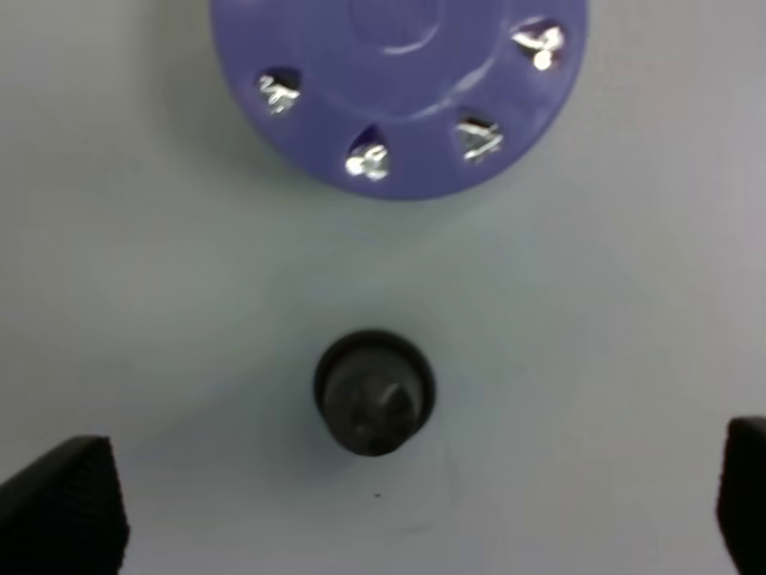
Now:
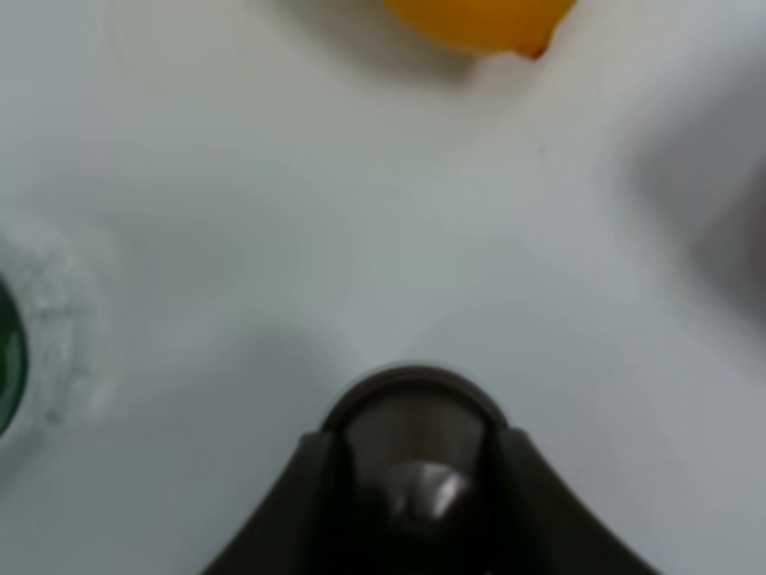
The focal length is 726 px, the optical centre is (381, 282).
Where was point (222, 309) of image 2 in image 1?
out of view
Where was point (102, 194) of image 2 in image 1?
out of view
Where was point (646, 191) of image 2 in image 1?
out of view
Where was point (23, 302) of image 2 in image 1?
out of view
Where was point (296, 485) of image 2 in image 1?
on the gripper
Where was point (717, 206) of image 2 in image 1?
out of view
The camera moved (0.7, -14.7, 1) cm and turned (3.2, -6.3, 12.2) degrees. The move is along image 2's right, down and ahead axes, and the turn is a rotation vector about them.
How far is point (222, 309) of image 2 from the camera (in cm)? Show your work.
Same point in image 1: out of view, so can't triangulate
Depth ≈ 18.7 cm
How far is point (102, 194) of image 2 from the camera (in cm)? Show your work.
Same point in image 1: out of view, so can't triangulate
Depth ≈ 19.1 cm
